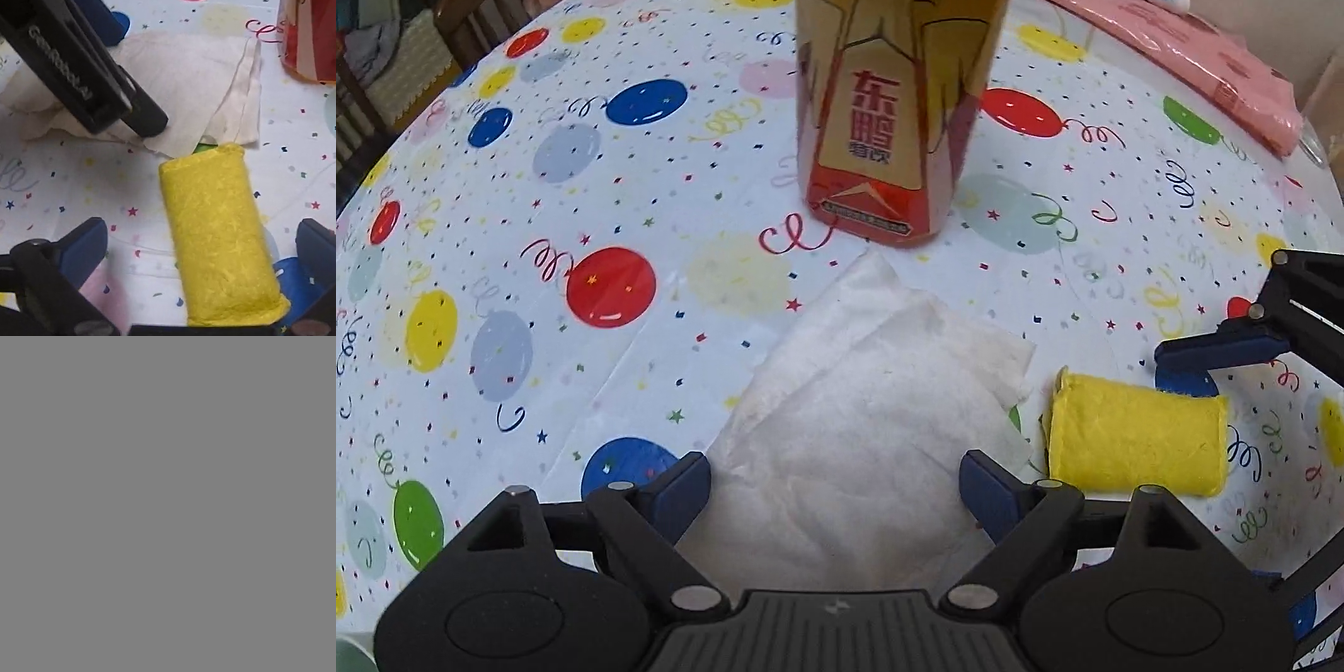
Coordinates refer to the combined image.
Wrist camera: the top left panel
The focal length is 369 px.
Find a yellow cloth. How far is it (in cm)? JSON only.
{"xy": [223, 241], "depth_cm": 15.0}
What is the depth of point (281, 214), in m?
0.18
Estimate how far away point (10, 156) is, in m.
0.21
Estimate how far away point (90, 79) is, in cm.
12.8
